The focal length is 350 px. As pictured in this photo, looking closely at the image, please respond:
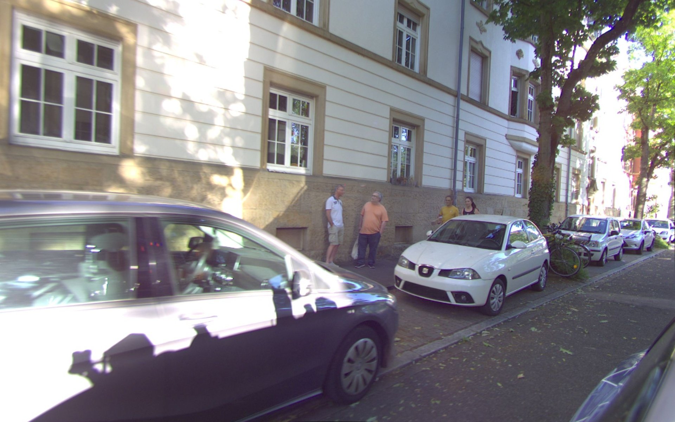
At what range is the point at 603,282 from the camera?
26.7 feet

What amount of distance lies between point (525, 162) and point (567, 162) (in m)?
5.04

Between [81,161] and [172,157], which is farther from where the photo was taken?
[172,157]

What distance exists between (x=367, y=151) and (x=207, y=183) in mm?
4195

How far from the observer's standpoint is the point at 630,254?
43.8ft

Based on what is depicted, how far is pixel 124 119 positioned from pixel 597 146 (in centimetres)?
2664

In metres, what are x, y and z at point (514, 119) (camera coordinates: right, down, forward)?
(7.31, -3.39, 14.10)

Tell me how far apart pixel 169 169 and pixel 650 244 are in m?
19.0

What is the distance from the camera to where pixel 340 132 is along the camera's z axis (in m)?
8.22

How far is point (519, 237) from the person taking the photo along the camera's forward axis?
5.81 m

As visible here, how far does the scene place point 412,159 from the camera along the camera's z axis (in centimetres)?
1041

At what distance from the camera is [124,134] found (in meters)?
5.34

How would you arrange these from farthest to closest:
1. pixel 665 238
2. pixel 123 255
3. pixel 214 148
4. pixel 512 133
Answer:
1. pixel 665 238
2. pixel 512 133
3. pixel 214 148
4. pixel 123 255

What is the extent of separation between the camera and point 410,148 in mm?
10500

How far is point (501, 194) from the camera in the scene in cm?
1367

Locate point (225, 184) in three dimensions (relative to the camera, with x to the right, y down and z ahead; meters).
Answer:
(-1.97, -0.40, 6.38)

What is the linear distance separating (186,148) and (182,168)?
364 millimetres

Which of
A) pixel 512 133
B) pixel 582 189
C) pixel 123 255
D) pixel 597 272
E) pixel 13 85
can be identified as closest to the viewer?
pixel 123 255

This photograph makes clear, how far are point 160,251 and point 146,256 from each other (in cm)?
13

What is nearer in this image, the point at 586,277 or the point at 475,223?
the point at 475,223

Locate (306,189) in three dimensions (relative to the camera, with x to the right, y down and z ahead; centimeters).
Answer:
(-58, -37, 755)

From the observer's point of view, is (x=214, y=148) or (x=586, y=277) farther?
(x=586, y=277)

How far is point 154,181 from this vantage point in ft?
18.4
